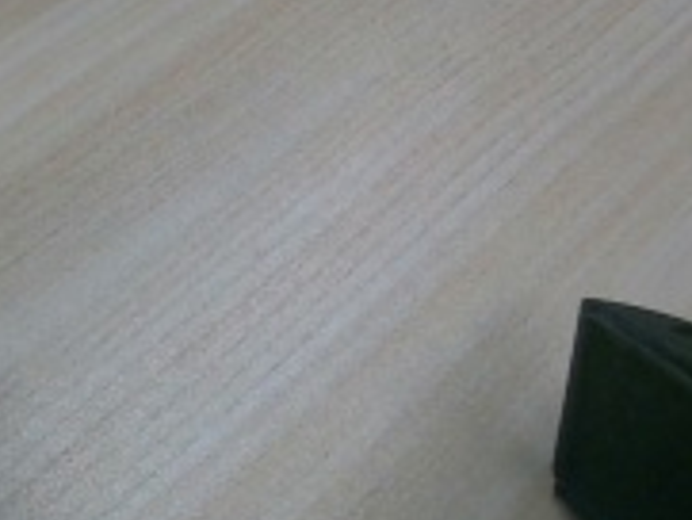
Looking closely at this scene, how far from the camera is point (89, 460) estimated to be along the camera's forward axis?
3.94 inches

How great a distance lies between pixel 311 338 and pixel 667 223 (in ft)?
0.191

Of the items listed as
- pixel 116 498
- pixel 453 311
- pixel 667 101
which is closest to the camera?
pixel 116 498

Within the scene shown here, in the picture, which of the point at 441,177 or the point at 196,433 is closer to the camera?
the point at 196,433

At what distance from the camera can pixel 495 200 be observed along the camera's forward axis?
0.133m

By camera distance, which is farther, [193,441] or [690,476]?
[193,441]

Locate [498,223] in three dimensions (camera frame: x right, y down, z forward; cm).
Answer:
(2.2, -0.5, 13.1)

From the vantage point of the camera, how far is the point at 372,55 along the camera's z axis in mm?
144

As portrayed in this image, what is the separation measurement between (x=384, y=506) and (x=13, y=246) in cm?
6.2

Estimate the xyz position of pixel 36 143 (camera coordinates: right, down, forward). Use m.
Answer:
(-0.048, -0.018, 0.122)

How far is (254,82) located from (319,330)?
0.149ft

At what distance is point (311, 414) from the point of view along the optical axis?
0.110m

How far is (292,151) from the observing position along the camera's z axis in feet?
0.429

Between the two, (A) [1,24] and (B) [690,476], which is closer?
(B) [690,476]

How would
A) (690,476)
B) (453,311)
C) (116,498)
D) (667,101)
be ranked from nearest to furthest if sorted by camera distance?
1. (690,476)
2. (116,498)
3. (453,311)
4. (667,101)

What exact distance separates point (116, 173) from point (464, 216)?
5.3cm

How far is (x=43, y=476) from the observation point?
98 mm

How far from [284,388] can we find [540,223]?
0.157 feet

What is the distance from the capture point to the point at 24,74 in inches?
5.07

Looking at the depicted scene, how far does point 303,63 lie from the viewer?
141mm

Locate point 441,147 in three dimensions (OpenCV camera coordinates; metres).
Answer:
(0.014, -0.018, 0.137)

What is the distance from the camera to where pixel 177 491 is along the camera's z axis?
10.1cm

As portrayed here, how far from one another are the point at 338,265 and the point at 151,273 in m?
0.027
